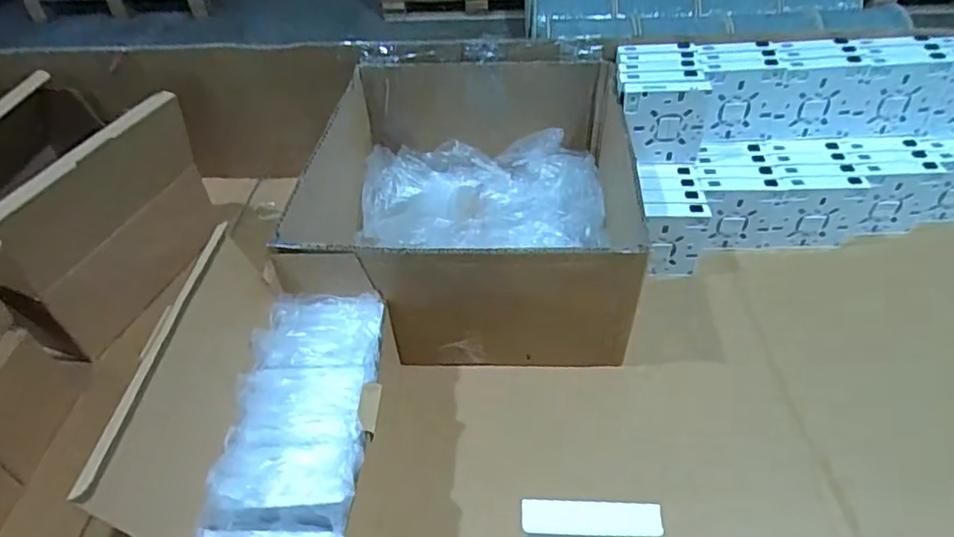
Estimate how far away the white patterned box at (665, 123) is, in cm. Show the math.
Edges: (623, 111), (708, 111)
Real size ≈ 9.1 cm
Size in the image = 708 - 623 = 85 px
Focal length ≈ 570 px
Distance = focal length * real size / size in the image = 570 * 9.1 / 85 = 61.0 cm
